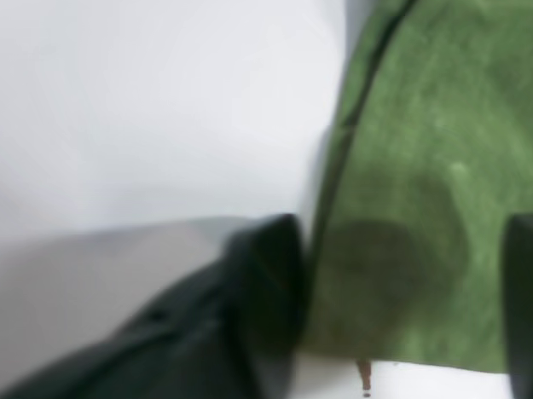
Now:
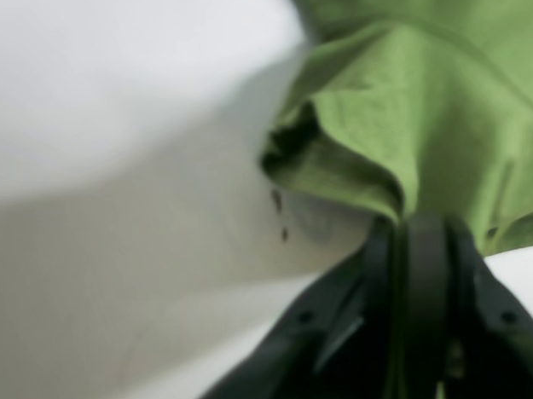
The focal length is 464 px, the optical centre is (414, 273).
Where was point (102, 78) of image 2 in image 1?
[70, 146]
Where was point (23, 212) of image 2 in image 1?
out of view
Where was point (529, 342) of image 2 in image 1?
on the gripper
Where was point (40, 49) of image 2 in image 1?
out of view
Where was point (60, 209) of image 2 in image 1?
out of view
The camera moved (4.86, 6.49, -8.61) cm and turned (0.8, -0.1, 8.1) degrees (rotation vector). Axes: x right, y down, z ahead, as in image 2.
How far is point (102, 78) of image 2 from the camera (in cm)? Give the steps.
Match in image 1: (70, 146)
Lens distortion: small
Corrected for the turn = (70, 146) rotated by (-0.8, 0.1, -8.1) degrees = (58, 202)
Shift in y = 202 − 78 = 124 px
Pixels from centre = 202 − 273 = -71 px
Depth = (focal length × move down − pixels from centre × move ahead) / shift = (464 × 6.49 − (-71) × (-8.61)) / 124 = (3011.36 − 611.31) / 124 = 2400.05 / 124 = 19.4 cm
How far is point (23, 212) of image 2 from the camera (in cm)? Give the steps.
Match in image 1: out of view, so can't triangulate
Estimated depth ≈ 18.2 cm
